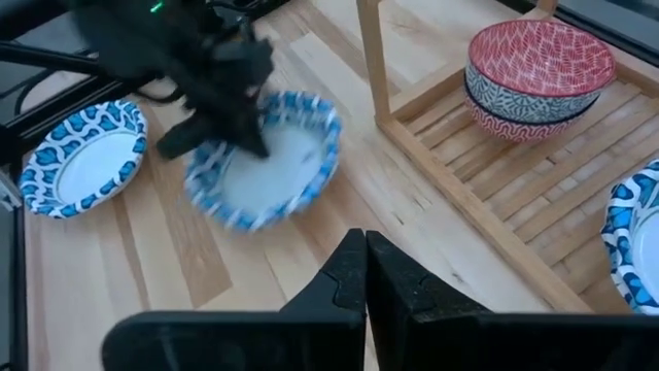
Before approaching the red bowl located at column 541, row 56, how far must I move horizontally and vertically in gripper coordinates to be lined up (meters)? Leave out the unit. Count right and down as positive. [0.181, -0.063]
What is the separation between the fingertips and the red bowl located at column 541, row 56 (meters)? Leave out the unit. 0.307
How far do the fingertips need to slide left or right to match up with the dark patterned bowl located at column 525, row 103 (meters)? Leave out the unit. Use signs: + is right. 0.150
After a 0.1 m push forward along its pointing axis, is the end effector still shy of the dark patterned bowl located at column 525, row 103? Yes
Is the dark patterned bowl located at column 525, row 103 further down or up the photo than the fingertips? Up
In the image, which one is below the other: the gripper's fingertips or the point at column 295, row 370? The point at column 295, row 370
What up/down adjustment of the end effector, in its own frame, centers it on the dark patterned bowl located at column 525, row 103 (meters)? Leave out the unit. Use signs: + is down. -0.025
